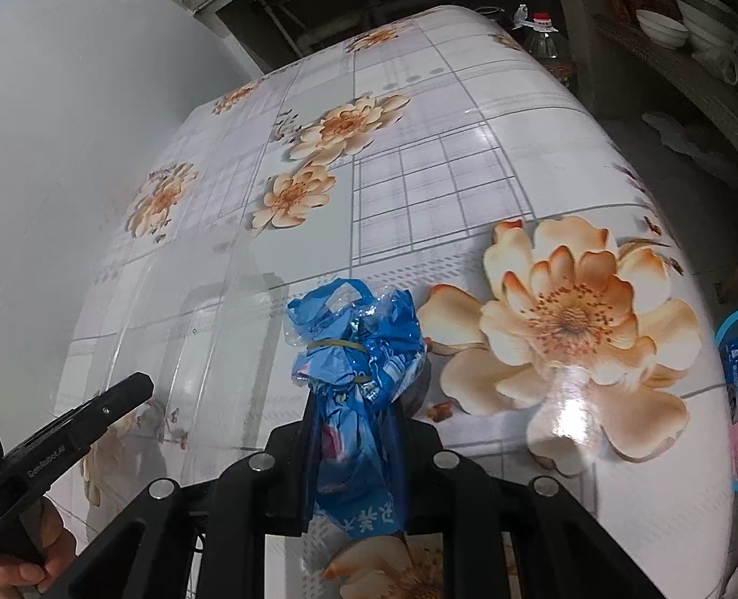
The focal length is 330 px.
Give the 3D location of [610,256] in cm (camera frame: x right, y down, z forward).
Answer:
(10.8, -2.1, 11.9)

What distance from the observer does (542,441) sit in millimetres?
101

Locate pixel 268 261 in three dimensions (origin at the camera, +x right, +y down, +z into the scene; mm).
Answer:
(-65, -26, 210)

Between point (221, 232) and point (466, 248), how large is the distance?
0.199 metres

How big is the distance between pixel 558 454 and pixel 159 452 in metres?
0.226

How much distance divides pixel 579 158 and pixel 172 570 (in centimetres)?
23.7

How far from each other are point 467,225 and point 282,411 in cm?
13.0

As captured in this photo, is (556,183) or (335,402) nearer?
(335,402)

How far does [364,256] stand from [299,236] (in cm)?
5.5

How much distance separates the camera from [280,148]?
0.288 m

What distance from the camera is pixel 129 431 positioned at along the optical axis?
7.58 inches

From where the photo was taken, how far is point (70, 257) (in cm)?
32.8

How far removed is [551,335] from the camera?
0.118m

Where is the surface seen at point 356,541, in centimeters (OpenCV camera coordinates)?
(-0.4, 9.8, 10.9)

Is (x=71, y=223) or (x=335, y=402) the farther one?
(x=71, y=223)

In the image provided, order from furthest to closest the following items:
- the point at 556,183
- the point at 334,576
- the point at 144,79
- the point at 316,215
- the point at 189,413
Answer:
1. the point at 144,79
2. the point at 316,215
3. the point at 189,413
4. the point at 556,183
5. the point at 334,576

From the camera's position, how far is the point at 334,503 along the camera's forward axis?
8.5 cm

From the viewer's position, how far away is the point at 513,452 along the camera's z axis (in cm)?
10.4

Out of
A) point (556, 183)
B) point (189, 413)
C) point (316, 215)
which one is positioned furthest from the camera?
point (316, 215)

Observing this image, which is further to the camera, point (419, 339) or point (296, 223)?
point (296, 223)

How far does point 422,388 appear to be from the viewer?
0.432 feet

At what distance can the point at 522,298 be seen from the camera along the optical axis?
0.428 ft

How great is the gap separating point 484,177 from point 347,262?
3.62 inches
